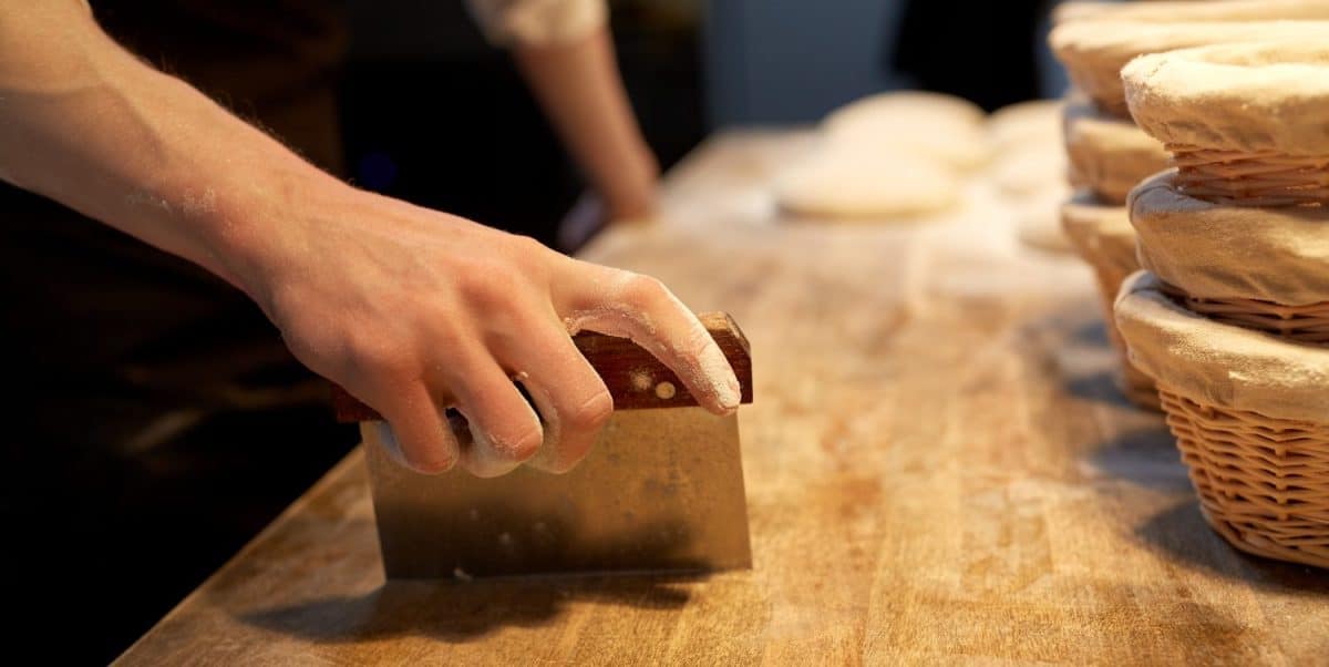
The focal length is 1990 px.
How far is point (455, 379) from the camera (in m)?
0.706
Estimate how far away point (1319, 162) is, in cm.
69.0
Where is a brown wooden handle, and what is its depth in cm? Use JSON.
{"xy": [619, 372], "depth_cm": 74.9}
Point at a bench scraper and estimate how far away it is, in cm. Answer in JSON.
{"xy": [589, 505], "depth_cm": 79.7}
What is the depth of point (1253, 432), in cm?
73.2
